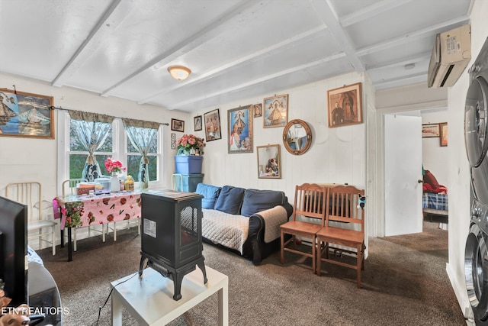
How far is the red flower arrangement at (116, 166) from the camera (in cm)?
337.3
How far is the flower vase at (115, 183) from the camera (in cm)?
332.8
